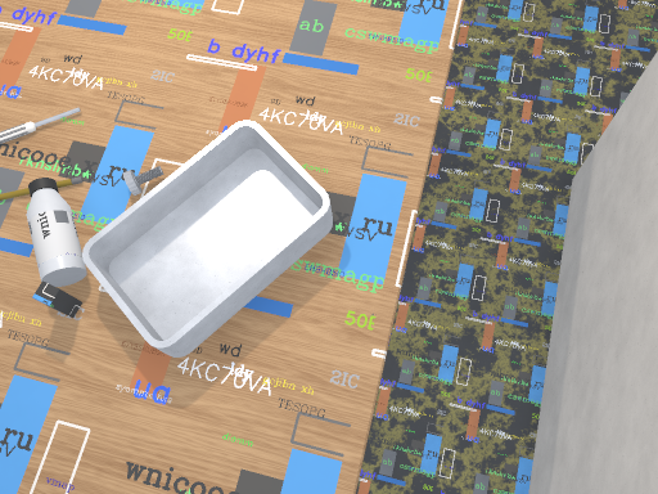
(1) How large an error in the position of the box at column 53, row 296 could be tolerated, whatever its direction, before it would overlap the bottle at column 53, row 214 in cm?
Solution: 1.0 cm.
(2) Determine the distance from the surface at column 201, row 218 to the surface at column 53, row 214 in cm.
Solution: 15.8 cm.
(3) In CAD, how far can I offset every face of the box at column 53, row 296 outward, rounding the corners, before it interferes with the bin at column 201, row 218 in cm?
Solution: 3.5 cm.
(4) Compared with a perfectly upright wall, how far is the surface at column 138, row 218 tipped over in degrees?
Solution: 1°.
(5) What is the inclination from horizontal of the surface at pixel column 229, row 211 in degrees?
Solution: 0°.
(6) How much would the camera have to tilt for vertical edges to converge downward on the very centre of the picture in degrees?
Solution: 20°.
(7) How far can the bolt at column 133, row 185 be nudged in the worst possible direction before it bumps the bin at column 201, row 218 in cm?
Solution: 3.2 cm.
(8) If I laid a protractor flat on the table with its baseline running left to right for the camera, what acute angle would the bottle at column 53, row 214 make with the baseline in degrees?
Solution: 69°.
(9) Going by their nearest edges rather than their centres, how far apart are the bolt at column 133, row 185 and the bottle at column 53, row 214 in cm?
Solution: 6.9 cm.
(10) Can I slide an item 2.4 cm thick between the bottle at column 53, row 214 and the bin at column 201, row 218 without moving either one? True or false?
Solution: False.
